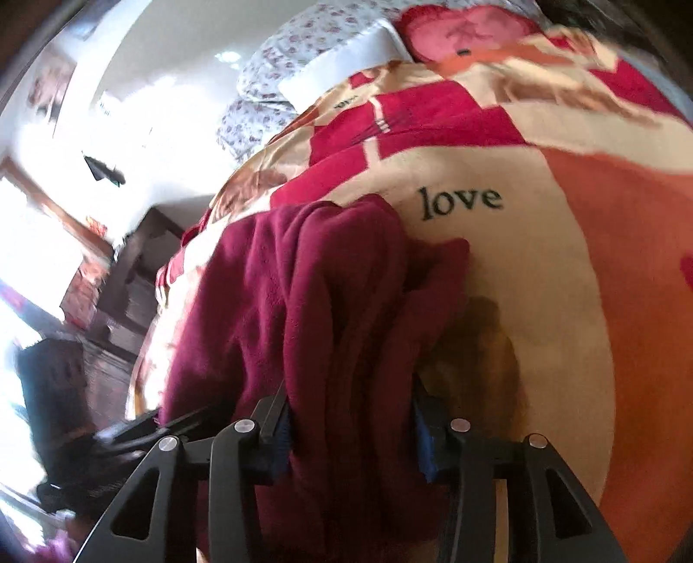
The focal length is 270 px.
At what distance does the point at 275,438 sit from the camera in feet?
0.245

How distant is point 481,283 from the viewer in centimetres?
13.1

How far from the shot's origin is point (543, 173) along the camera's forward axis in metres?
0.131

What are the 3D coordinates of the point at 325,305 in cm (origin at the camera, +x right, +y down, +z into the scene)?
(-0.9, -0.1, 10.0)

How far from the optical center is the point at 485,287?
0.424 feet

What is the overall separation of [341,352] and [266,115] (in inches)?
38.21

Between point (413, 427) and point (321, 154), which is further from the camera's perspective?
point (321, 154)

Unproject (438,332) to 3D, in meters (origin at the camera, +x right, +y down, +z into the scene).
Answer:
(0.040, 0.011, 0.115)

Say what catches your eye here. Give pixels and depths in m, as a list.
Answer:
- blanket (563, 303): 0.107 m

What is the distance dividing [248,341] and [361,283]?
0.271 feet

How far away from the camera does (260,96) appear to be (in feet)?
2.253

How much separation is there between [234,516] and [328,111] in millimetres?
548

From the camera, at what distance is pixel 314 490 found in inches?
3.27

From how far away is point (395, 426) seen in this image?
89mm

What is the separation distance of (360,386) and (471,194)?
0.135 metres

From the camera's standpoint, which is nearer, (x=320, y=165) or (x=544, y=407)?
(x=544, y=407)

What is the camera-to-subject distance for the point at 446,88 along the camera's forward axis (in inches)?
9.84

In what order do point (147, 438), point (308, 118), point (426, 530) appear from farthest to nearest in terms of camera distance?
point (308, 118)
point (147, 438)
point (426, 530)
